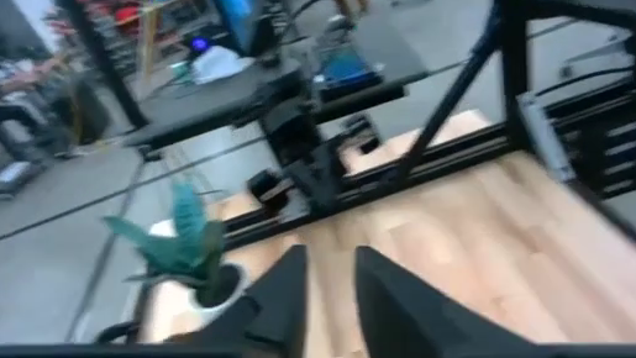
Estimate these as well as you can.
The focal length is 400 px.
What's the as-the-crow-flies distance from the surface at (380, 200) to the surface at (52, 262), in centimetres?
263.1 cm.

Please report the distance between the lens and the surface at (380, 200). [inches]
32.4 in.

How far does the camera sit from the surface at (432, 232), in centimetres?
70.8 cm.

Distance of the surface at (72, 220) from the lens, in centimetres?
299.2 cm.

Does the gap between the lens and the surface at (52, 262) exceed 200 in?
No.

